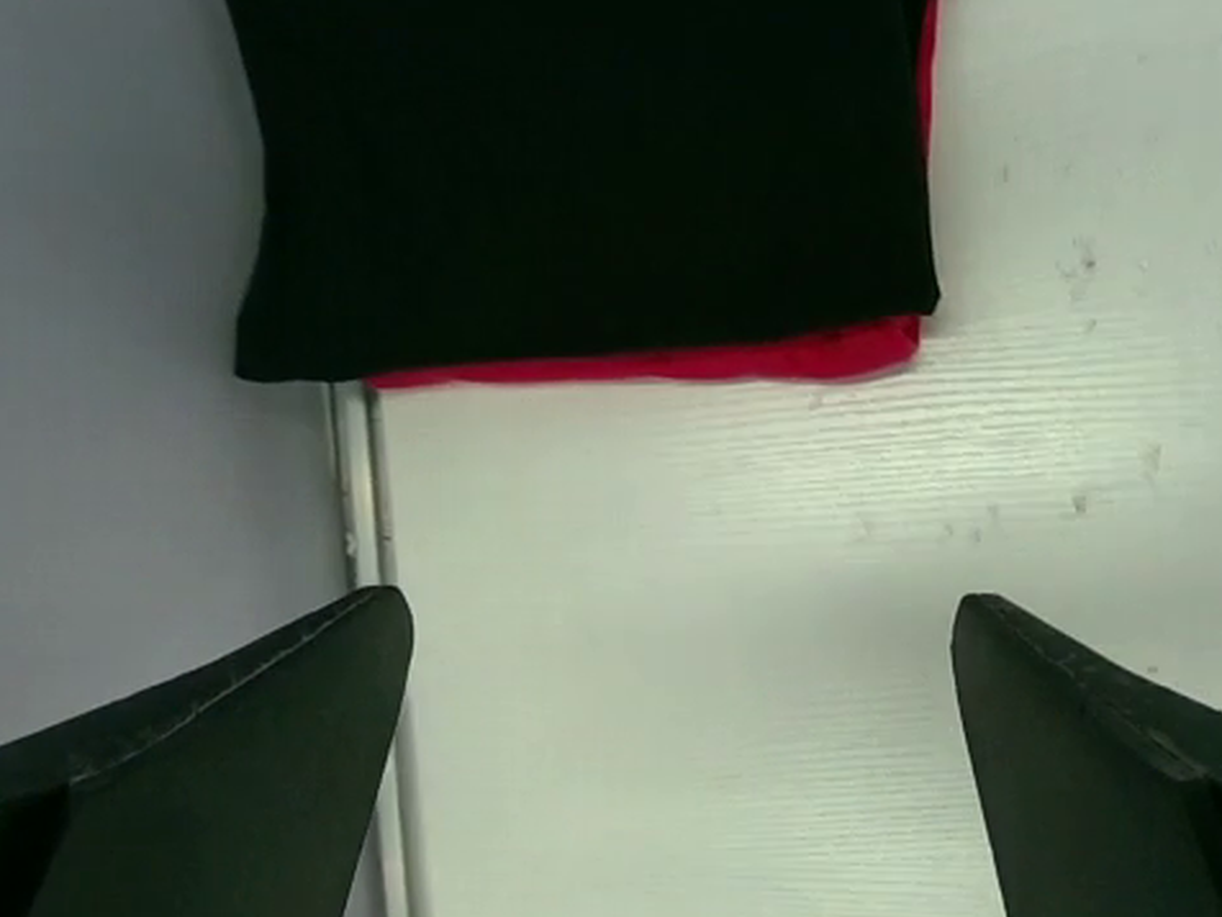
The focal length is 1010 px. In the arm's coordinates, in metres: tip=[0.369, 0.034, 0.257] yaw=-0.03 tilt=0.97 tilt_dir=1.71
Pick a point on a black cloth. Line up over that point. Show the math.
Black cloth: pixel (586, 109)
Where the gripper would land: (849, 582)
Error right in the image ≈ -0.090 m
Error up in the image ≈ 0.172 m
Image right, in the arm's axes = (cos(yaw), sin(yaw)) = (cos(-0.03), sin(-0.03)) = (1.000, -0.030)
Image up, in the arm's axes = (-sin(yaw), cos(yaw)) = (0.030, 1.000)
Move = error right × image right + error up × image up = -0.090 × (1.000, -0.030) + 0.172 × (0.030, 1.000) = (-0.085, 0.175) m
New position = tip + move = (0.369, 0.034) + (-0.085, 0.175) = (0.284, 0.209) m
Distance to move = √((-0.085)² + 0.175²) = 0.195 m
Lined up already (within 0.02 m)? 0.195 ≥ 0.02, so no
